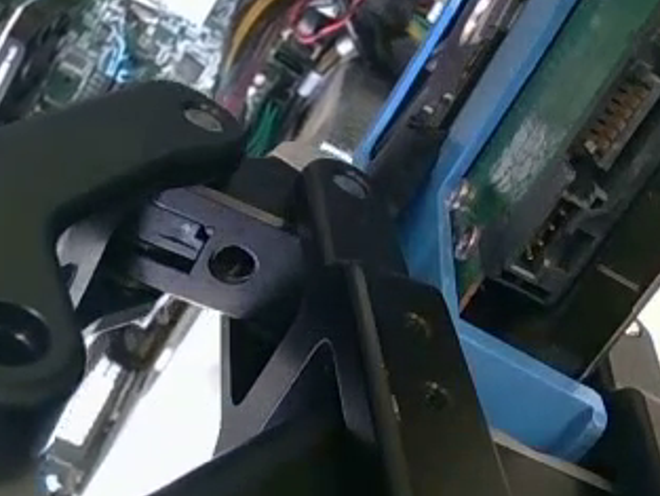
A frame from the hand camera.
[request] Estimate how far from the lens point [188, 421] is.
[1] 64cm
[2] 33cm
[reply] 2
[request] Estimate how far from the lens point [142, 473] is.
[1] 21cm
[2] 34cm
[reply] 2
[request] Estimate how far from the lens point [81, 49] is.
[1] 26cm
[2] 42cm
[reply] 2
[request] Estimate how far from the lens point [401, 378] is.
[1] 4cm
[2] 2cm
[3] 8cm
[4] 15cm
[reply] 3
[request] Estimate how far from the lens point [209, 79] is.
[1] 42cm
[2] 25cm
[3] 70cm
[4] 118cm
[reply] 1
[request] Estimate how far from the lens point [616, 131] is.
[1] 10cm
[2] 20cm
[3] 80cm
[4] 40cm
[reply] 1
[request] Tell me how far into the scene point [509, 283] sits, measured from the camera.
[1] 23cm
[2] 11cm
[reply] 2
